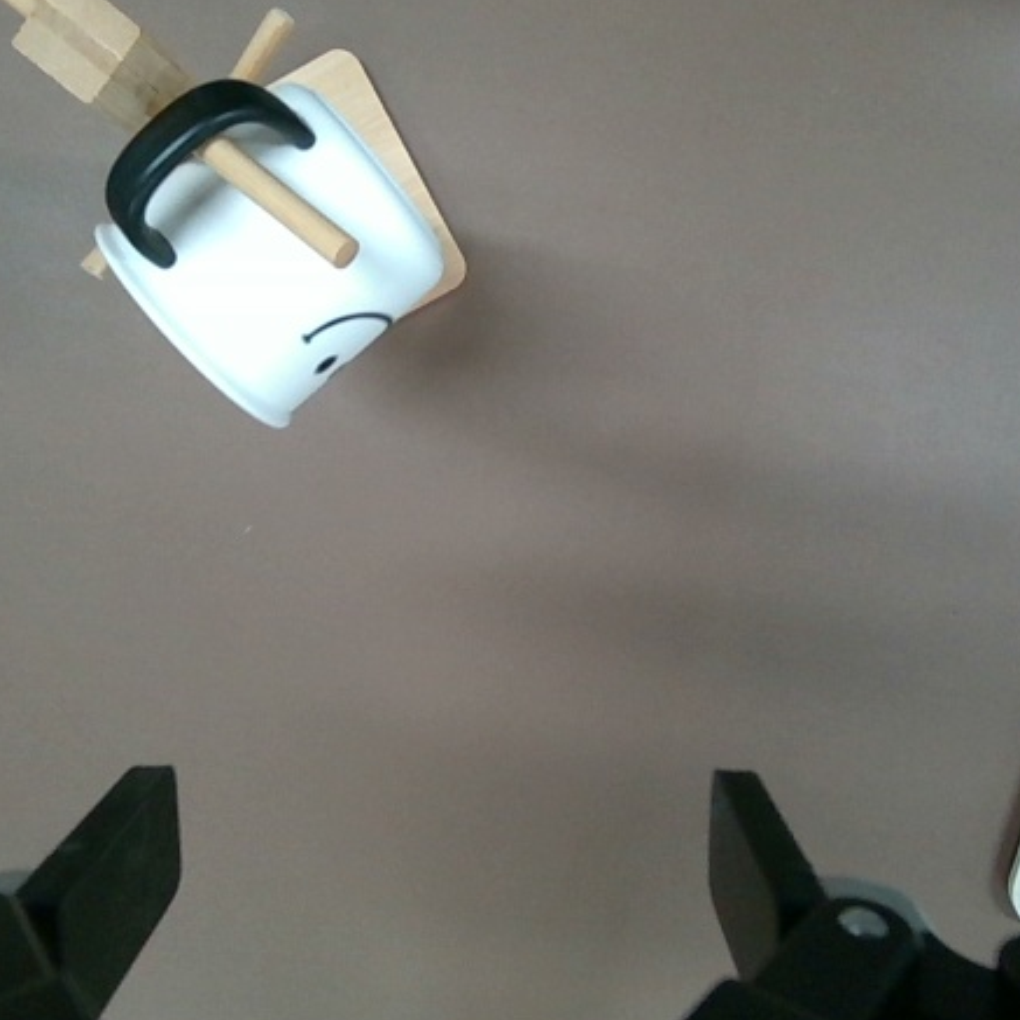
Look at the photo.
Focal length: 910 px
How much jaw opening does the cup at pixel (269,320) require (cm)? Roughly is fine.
10
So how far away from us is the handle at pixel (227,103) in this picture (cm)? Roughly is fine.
26
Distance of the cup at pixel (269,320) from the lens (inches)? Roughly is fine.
11
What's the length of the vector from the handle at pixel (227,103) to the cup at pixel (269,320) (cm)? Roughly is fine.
7
